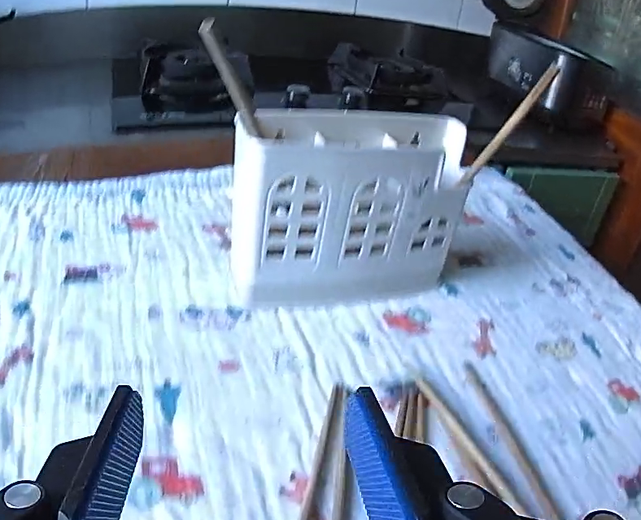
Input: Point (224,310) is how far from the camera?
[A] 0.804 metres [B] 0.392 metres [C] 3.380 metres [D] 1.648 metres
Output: B
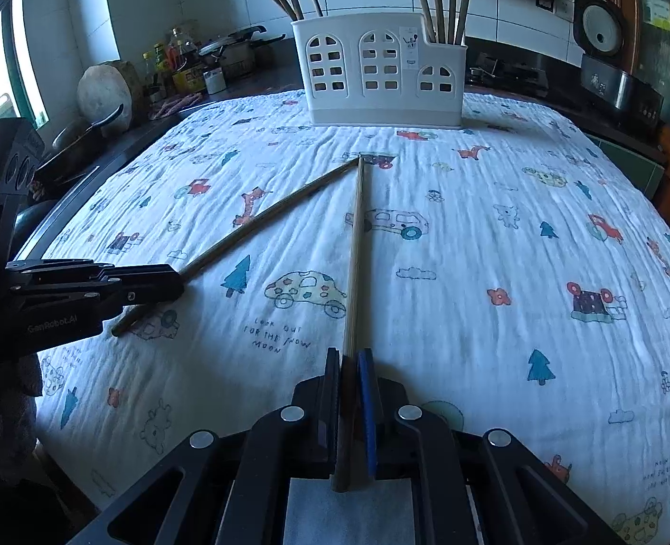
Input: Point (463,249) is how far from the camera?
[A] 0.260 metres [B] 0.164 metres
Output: B
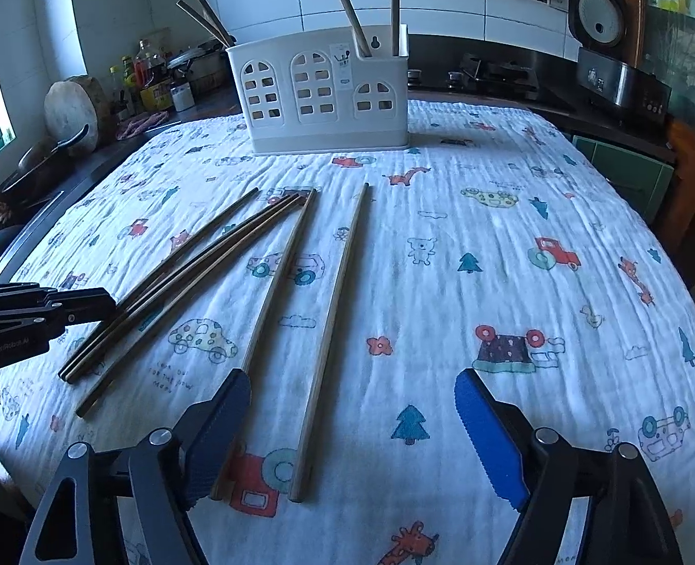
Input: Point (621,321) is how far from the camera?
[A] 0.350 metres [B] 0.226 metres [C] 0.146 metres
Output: C
